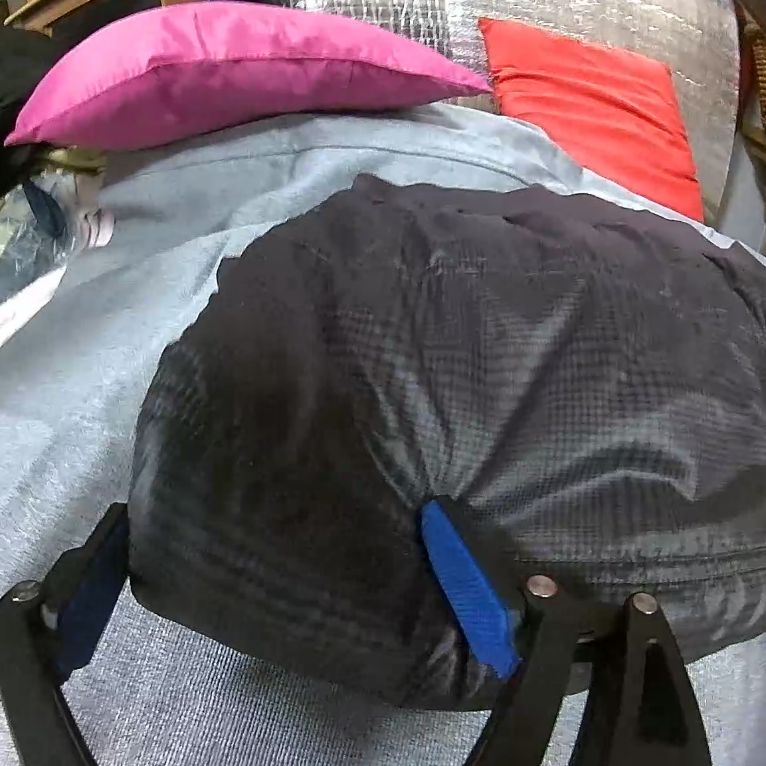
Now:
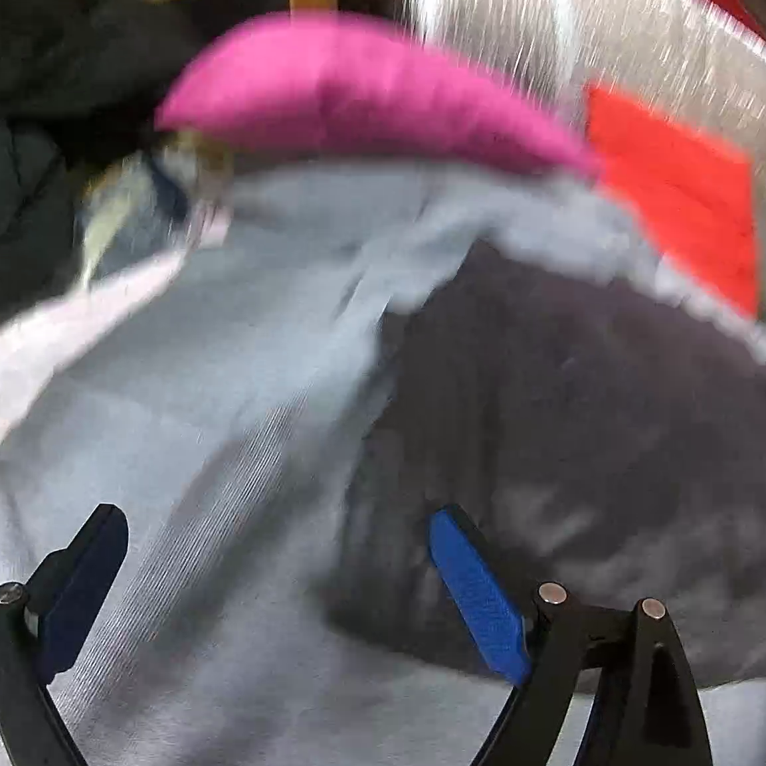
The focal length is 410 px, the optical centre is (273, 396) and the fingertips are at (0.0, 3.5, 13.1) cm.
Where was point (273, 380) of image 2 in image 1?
[139, 363]
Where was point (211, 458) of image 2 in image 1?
[92, 457]
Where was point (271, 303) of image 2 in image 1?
[141, 290]
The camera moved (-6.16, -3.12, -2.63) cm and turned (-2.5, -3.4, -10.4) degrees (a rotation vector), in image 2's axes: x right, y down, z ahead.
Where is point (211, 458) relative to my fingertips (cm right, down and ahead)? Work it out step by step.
Same point in image 1: (92, 457)
Lens distortion: too large to triangulate
Depth ≈ 21.5 cm
Right of the camera = (x - centre x) · depth / focal length = (211 - 273) · 21.5 / 410 = -3.3 cm
Down from the camera = (y - centre y) · depth / focal length = (458 - 396) · 21.5 / 410 = 3.3 cm
Offset = (right, down, depth) - fingertips = (-3.3, 3.3, 21.5) - (0.0, 3.5, 13.1) = (-3.3, -0.2, 8.4) cm
If I closed now, would that point be between the fingertips? no
